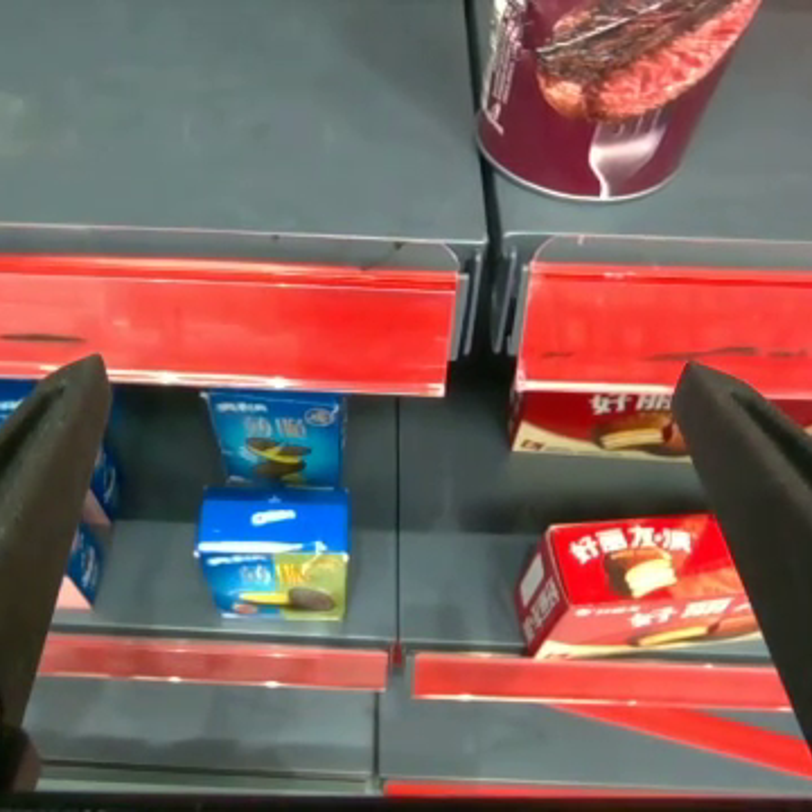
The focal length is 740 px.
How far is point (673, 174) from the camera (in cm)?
21.9
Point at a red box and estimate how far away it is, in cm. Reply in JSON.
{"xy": [630, 587], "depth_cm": 44.6}
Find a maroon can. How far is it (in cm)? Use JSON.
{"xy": [605, 68], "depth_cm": 18.3}
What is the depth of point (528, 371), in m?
0.223
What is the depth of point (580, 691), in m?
0.529
